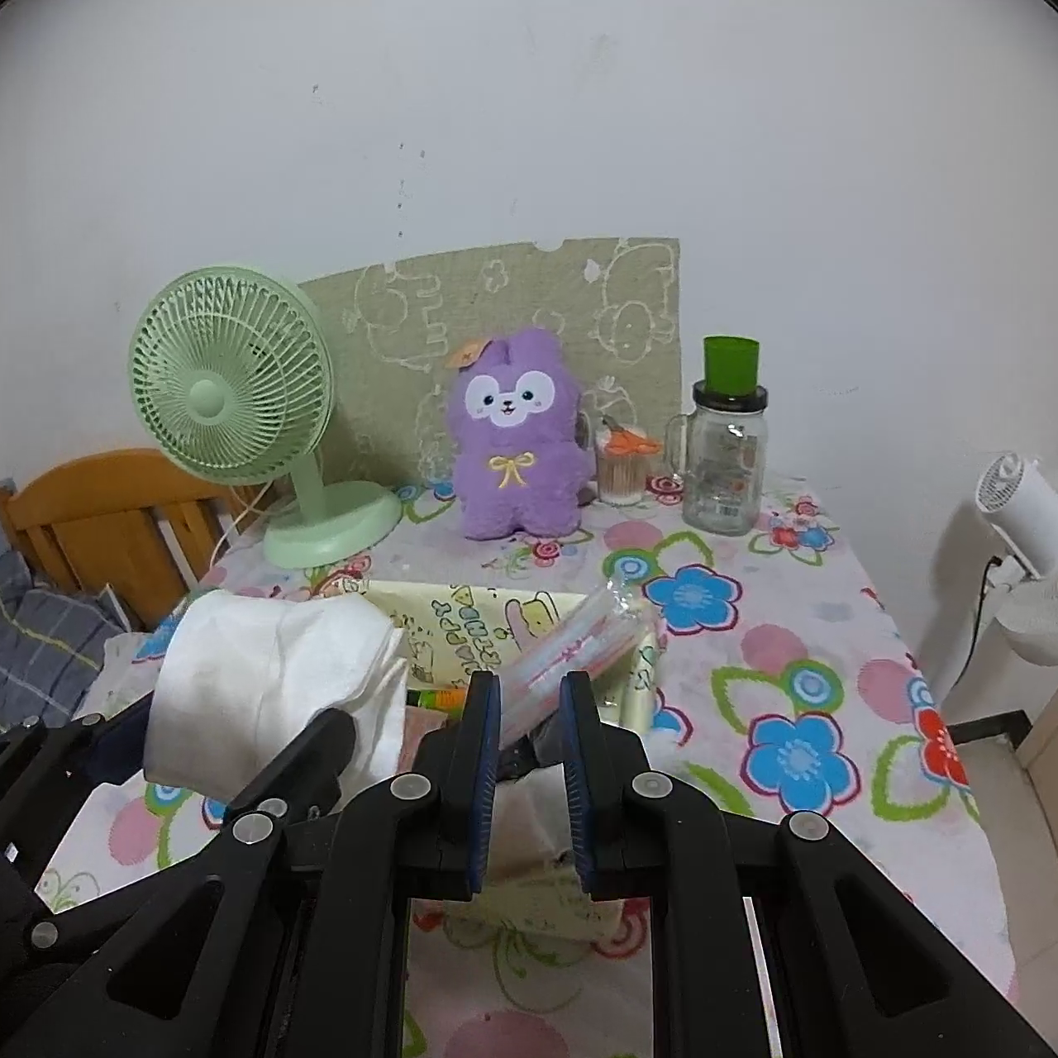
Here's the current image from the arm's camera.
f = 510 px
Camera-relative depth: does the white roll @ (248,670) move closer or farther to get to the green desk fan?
Farther.
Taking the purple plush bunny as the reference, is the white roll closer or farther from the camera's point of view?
Closer.
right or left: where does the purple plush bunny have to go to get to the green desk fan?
Left.
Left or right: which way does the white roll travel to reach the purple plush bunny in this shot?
Right.
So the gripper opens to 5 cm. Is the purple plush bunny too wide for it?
Yes.
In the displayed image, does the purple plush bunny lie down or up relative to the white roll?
Up.
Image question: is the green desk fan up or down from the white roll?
Up.
